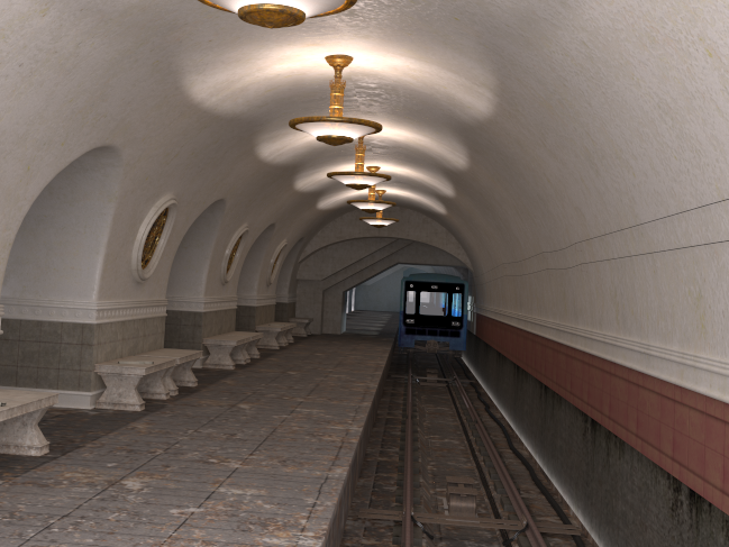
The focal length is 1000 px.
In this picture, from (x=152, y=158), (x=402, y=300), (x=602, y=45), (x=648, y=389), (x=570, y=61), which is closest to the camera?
(x=602, y=45)

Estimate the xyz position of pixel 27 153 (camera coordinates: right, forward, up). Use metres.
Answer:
(-2.84, 8.20, 1.01)

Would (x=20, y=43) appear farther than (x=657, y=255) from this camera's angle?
No

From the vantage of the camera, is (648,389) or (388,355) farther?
(388,355)

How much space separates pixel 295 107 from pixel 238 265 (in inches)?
302

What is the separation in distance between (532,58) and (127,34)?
3.28m

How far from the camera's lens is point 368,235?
97.8 feet

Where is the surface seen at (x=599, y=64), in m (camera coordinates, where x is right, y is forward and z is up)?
(1.59, 6.80, 1.42)

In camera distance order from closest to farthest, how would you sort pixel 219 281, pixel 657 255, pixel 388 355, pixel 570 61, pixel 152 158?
pixel 570 61 < pixel 657 255 < pixel 152 158 < pixel 219 281 < pixel 388 355

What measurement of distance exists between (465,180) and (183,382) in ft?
19.8

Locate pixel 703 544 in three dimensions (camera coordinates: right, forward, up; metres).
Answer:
(2.33, 7.17, -1.86)

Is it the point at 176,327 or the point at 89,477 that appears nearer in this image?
the point at 89,477

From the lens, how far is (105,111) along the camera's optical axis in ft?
29.7

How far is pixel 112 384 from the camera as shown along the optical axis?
452 inches

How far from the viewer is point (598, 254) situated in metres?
10.2

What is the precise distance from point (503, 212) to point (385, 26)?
7.55 meters

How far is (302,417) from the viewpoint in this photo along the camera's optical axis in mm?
11788

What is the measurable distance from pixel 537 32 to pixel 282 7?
7.92ft

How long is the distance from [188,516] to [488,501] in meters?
7.33

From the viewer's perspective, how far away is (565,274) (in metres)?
12.6

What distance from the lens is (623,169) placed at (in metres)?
7.91

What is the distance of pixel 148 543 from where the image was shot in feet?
19.3

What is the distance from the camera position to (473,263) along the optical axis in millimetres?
28552
